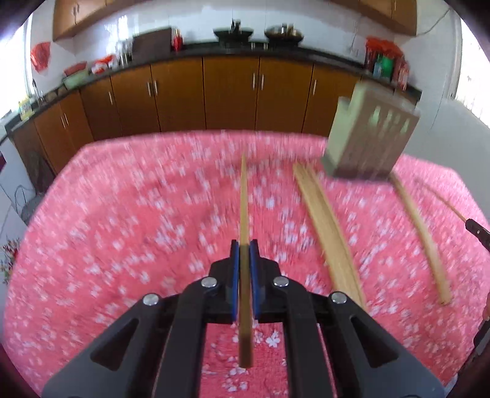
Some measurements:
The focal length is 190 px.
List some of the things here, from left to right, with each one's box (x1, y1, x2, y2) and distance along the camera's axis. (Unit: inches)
flat wooden strip: [293, 163, 366, 309], 6.6 in
beige knife block: [322, 81, 420, 180], 7.6 in

